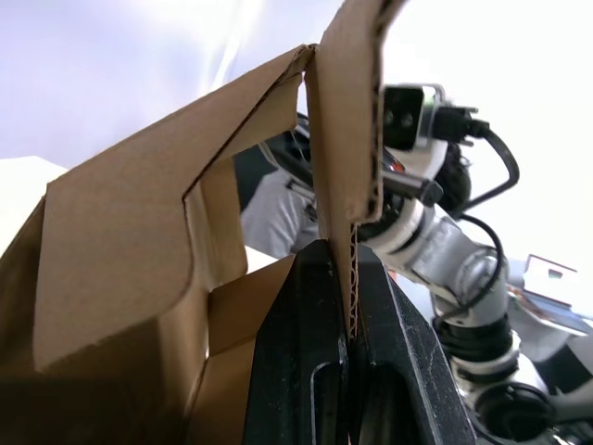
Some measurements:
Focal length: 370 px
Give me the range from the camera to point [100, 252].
About 67 millimetres from the camera.

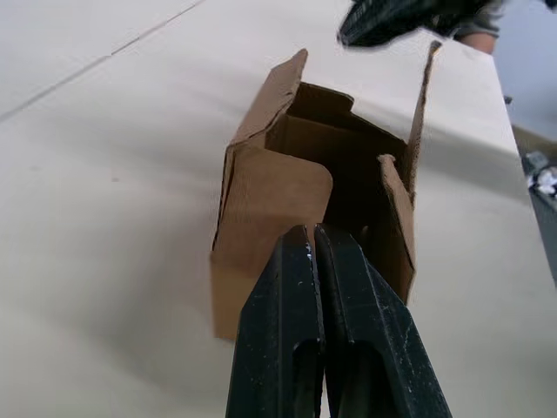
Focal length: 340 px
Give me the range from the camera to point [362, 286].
About 65 millimetres from the camera.

